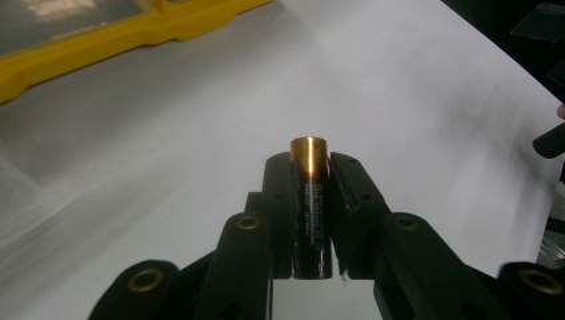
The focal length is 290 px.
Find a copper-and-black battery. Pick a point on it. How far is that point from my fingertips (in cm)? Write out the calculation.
Where the fingertips would meet: at (308, 176), depth: about 11.2 cm
Copper-and-black battery: at (308, 150), depth: about 8.8 cm
Forward = object depth - fingertip depth = 8.8 - 11.2 = -2.4 cm
Right of the fingertips: about -0.2 cm
Down from the fingertips: about -1.0 cm
Total distance = sqrt(forward^2 + right^2 + down^2) = sqrt((-2.4)^2 + (-0.2)^2 + (-1.0)^2) = 2.6 cm
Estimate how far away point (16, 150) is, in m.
0.165
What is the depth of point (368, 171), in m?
0.237
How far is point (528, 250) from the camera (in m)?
0.253
